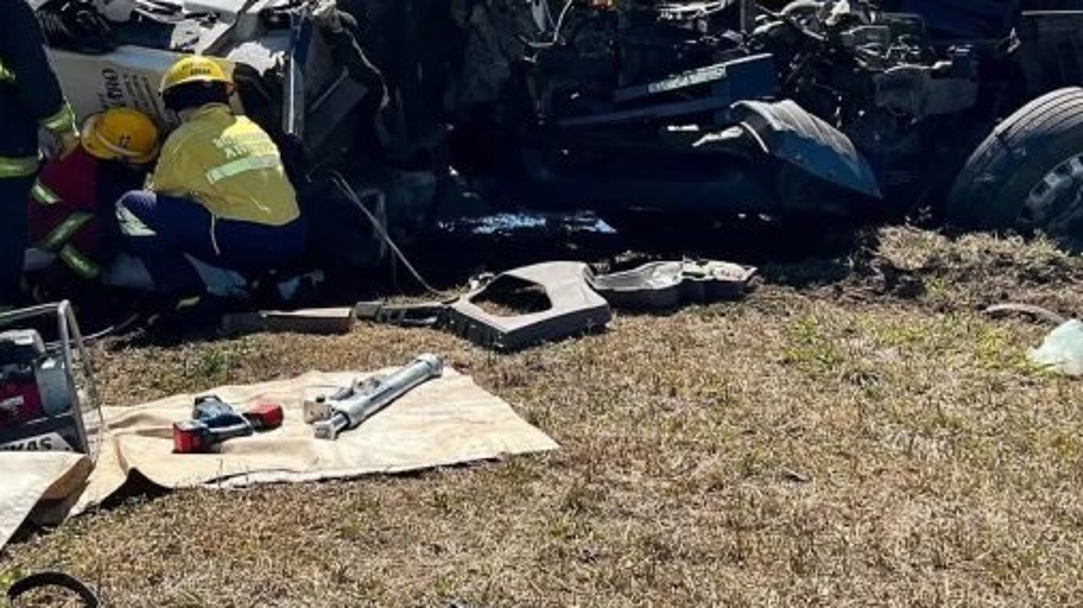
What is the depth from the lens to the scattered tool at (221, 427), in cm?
454.3
